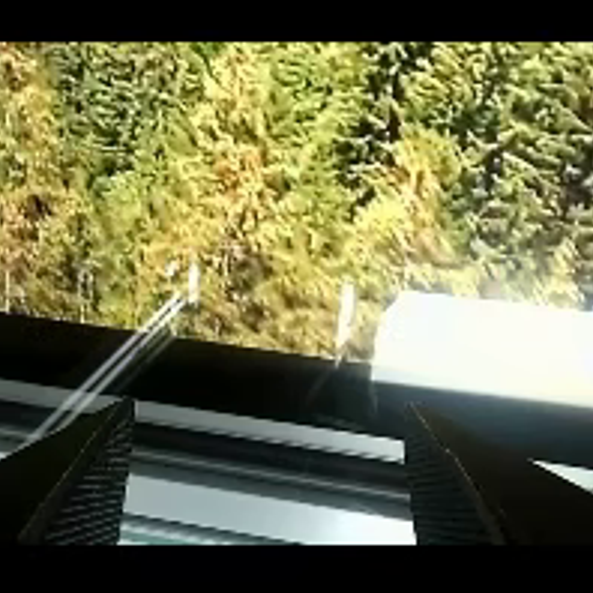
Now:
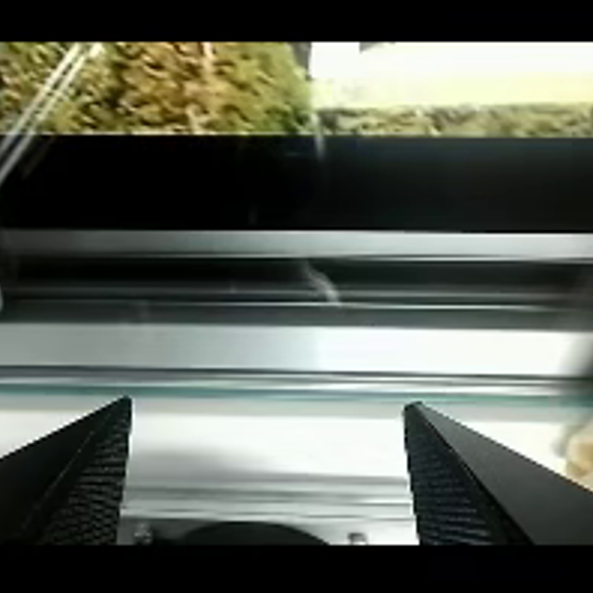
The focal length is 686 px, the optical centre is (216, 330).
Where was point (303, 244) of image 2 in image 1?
[369, 449]
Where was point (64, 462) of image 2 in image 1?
on the gripper
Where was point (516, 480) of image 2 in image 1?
on the gripper
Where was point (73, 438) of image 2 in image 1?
on the gripper
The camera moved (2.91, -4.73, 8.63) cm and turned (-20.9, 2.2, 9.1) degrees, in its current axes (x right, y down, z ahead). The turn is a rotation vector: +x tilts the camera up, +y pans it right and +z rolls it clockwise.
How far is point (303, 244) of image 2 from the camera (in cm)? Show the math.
Same point in image 1: (369, 449)
Lens distortion: small
Corrected for the turn = (369, 449) rotated by (20.9, -2.2, -9.1) degrees = (340, 173)
Shift in y = 173 − 244 = -71 px
Pixels from centre = 173 − 330 = -157 px
Depth = (focal length × move down − pixels from centre × move ahead) ÷ shift = (686 × (-4.73) − (-157) × 8.63) ÷ (-71) = (-3244.78 − (-1354.91)) ÷ (-71) = -1889.87 ÷ (-71) = 26.6 cm
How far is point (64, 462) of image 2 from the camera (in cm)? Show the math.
Same point in image 1: it moves with the camera, so can't triangulate
Depth ≈ 13.5 cm
